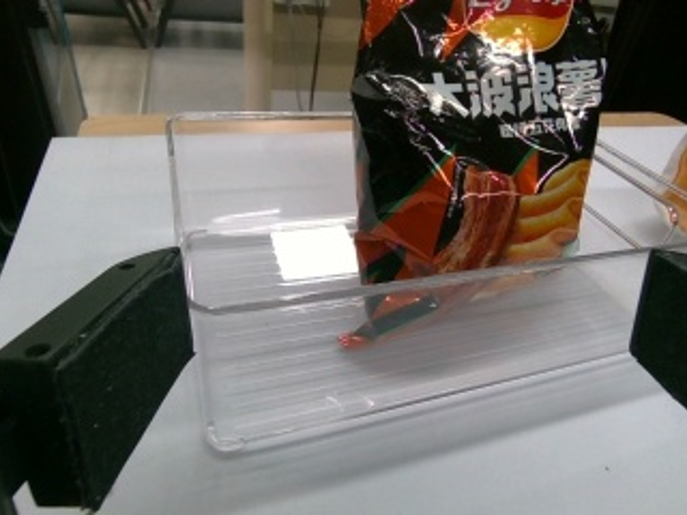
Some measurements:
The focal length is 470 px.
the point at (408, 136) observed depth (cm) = 20.1
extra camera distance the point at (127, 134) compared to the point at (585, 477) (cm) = 25.5
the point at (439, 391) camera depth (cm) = 22.6
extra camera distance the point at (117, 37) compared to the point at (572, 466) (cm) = 293.9
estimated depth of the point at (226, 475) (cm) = 18.8
